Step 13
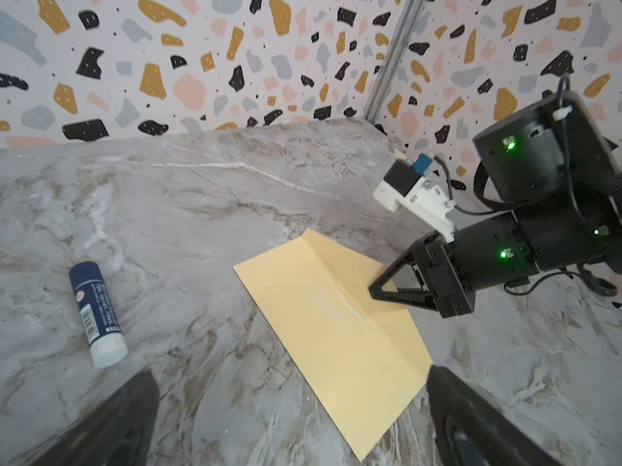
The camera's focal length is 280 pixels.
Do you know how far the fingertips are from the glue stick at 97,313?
23.2 centimetres.

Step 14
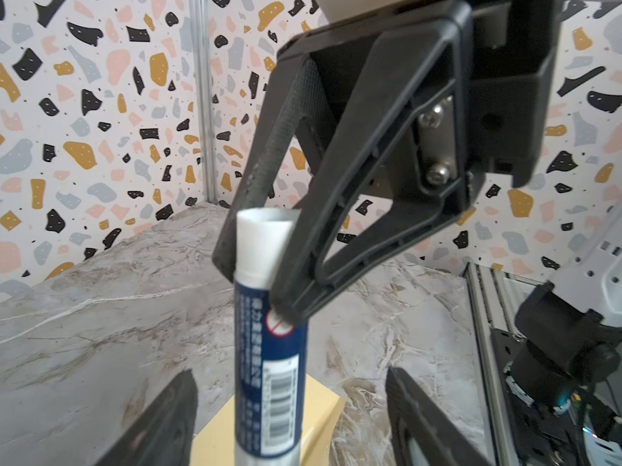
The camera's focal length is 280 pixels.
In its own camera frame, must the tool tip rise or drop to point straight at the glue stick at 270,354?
Up.

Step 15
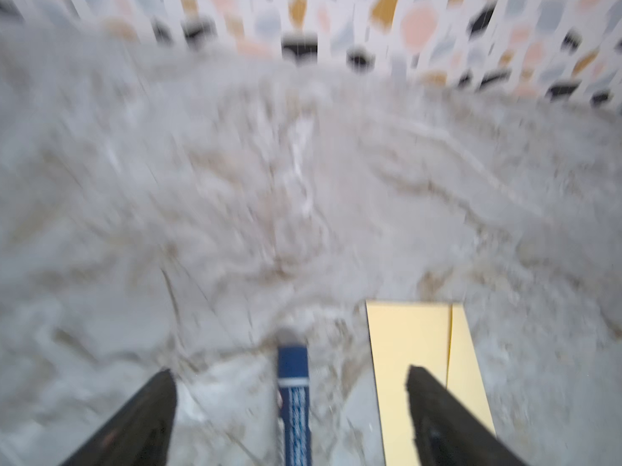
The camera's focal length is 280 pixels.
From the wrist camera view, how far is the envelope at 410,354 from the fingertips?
21.7 centimetres.

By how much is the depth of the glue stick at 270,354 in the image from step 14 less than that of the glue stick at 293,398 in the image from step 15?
13.7 centimetres.

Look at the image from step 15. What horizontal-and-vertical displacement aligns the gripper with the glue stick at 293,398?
0.2 centimetres right; 12.3 centimetres down.

